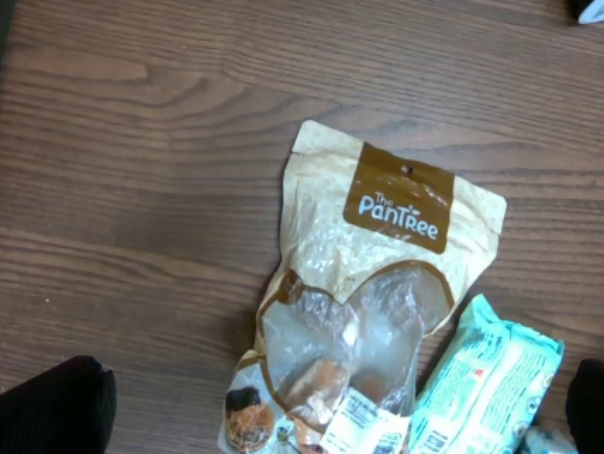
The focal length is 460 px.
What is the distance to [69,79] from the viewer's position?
1.010 ft

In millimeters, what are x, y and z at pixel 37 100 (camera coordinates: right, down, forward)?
(-173, -83, 307)

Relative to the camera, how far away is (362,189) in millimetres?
289

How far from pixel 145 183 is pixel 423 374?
0.759 feet

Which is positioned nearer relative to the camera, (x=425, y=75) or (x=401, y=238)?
(x=401, y=238)

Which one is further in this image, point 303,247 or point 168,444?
point 168,444

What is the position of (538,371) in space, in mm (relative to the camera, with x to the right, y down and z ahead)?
(157, 96, 294)

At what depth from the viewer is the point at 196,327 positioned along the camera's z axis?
1.031 feet

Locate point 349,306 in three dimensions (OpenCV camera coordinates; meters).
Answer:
(0.030, 0.049, 0.283)

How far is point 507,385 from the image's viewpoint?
0.971 ft

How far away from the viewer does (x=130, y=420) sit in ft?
1.03

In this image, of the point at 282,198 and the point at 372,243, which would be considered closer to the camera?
the point at 372,243

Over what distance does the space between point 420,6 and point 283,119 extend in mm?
125

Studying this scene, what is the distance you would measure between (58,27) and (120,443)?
280 mm

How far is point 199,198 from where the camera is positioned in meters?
0.31

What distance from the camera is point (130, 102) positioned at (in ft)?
1.01

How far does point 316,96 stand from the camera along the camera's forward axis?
0.31 meters

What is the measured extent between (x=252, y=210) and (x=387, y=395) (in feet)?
0.49

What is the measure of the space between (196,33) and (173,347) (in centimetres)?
21.2

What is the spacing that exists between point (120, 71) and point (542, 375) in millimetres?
346

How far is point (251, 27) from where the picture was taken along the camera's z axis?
31.1 cm
